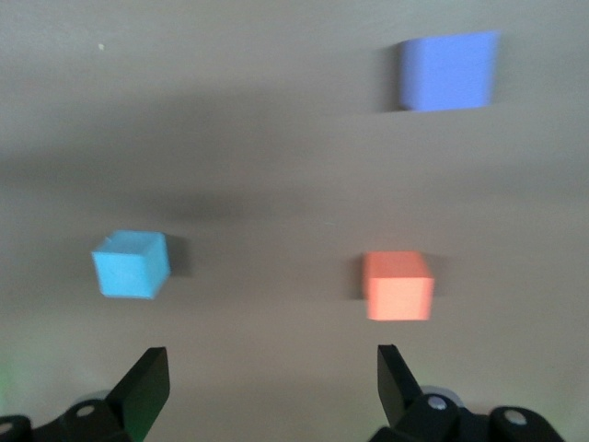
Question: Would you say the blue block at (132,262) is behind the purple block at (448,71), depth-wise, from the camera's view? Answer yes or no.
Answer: yes

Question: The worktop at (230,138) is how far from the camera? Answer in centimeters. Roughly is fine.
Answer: roughly 39 centimeters

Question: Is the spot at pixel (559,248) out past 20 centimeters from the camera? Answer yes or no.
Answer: yes

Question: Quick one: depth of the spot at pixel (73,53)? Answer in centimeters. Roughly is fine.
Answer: roughly 36 centimeters

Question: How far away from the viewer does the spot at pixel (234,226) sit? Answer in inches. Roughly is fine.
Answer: roughly 18 inches

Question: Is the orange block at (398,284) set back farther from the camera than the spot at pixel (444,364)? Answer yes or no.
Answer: no

